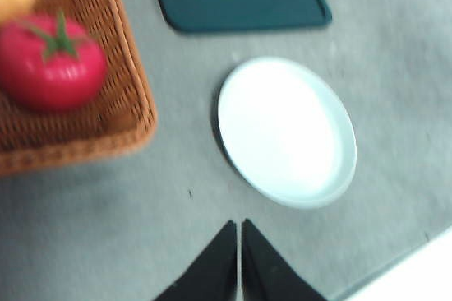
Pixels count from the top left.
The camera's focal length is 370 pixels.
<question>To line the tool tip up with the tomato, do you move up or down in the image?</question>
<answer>Direction: up.</answer>
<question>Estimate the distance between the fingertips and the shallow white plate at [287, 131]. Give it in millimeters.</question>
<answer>About 332 mm.</answer>
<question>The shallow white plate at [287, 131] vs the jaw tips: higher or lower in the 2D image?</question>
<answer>The shallow white plate at [287, 131] is higher in the 2D image.</answer>
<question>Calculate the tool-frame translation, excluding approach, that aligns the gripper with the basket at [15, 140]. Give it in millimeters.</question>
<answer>Shift 187 mm left and 37 mm down.</answer>
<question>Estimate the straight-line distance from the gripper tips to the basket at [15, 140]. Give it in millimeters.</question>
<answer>It's 267 mm.</answer>
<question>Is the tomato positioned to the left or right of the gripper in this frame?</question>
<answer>Going by the photo, left.</answer>
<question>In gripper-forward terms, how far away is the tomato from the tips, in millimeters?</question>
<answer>Approx. 172 mm.</answer>
